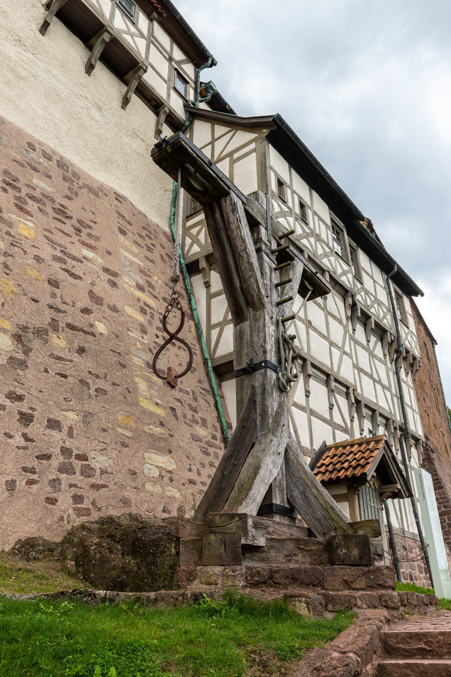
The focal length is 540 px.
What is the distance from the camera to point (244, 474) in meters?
4.13

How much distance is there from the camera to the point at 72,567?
482 cm

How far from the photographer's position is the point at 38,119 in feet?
26.9

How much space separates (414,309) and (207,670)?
16.4 m

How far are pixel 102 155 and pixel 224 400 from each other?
182 inches

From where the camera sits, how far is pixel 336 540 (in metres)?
3.88

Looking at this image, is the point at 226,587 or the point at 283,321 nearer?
the point at 226,587

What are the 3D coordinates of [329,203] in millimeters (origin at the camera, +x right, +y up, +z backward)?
(2426, 3162, -12727)

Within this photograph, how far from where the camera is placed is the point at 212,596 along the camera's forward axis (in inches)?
131

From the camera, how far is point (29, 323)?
6.13m

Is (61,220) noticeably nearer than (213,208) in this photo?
No

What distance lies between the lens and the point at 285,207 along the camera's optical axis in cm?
1064

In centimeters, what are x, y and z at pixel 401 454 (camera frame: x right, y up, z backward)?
(411, -270, -1270)

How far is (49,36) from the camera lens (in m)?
9.00

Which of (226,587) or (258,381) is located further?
(258,381)

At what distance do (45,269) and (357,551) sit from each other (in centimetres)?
494

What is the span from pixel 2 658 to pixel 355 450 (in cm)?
668

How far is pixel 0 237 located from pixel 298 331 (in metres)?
5.34

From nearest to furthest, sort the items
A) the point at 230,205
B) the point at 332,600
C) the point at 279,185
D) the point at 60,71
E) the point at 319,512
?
1. the point at 332,600
2. the point at 319,512
3. the point at 230,205
4. the point at 60,71
5. the point at 279,185

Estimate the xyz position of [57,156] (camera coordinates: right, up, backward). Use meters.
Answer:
(-2.53, 2.75, -8.20)

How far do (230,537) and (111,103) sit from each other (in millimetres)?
8674

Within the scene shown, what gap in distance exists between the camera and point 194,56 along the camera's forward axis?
12484 millimetres

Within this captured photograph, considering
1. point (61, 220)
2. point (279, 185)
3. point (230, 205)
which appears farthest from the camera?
point (279, 185)
